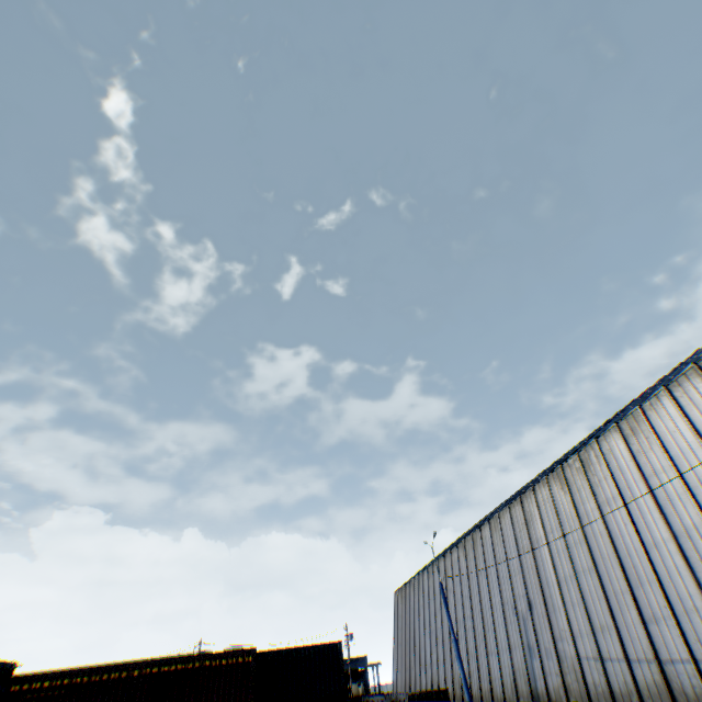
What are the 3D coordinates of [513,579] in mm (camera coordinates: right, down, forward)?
(10115, 14202, 21797)

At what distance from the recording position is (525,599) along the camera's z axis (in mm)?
20359

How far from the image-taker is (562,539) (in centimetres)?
1867

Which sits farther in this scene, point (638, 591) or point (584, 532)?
point (584, 532)

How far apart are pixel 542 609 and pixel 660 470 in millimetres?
10458

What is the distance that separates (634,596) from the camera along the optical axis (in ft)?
46.8

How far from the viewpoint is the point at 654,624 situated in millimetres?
13281

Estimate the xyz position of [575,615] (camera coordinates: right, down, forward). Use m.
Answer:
(10.74, 12.69, 16.81)

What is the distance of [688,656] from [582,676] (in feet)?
18.7

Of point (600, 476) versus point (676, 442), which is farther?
point (600, 476)

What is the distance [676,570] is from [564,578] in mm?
6222

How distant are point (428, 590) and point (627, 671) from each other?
22609mm

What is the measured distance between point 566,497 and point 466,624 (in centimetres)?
1438

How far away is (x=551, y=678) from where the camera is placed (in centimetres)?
1739

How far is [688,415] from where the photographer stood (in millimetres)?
13742

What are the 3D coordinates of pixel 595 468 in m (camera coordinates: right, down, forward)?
(12.22, 5.91, 17.58)

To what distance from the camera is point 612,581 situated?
15320mm

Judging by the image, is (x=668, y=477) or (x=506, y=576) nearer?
(x=668, y=477)

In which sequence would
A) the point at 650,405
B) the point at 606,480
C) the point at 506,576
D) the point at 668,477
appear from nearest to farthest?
the point at 668,477
the point at 650,405
the point at 606,480
the point at 506,576

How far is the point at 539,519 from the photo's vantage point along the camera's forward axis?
817 inches

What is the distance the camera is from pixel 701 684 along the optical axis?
1138 centimetres

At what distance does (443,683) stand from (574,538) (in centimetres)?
1922

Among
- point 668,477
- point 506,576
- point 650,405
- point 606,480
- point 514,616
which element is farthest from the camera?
point 506,576
